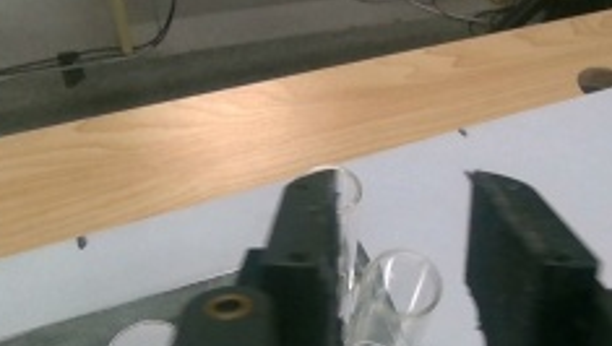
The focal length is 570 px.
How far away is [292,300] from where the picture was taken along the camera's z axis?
79mm

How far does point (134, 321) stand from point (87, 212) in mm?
161

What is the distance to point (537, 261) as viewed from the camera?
76mm

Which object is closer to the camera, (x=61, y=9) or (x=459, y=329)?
(x=459, y=329)

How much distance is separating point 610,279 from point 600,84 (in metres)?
0.19

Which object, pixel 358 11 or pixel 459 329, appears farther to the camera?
pixel 358 11

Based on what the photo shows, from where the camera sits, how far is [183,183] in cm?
30.2

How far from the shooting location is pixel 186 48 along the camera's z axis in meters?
1.58

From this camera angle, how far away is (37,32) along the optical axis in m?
1.60

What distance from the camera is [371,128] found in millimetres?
340

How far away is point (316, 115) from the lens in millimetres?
346

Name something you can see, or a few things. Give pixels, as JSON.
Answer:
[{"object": "clear glass tube", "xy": [399, 290]}]

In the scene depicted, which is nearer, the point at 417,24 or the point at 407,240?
the point at 407,240

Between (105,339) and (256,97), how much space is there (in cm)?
23.7

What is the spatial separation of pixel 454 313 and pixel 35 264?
175 millimetres

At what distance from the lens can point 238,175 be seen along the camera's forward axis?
30.8 centimetres

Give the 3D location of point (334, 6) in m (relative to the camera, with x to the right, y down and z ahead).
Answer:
(0.093, -0.511, 1.776)

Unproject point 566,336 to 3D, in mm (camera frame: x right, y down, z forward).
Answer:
(37, 23, 76)
